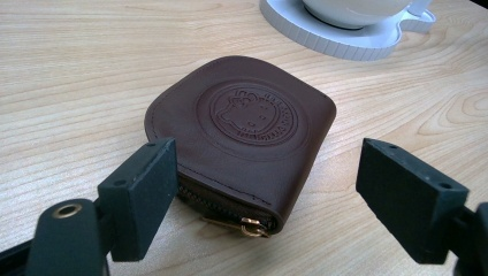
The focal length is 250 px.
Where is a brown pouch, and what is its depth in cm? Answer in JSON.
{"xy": [244, 140], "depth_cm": 12.4}
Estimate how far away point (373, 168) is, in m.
0.087
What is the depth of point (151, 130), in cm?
11.4
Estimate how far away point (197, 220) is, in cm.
12.5
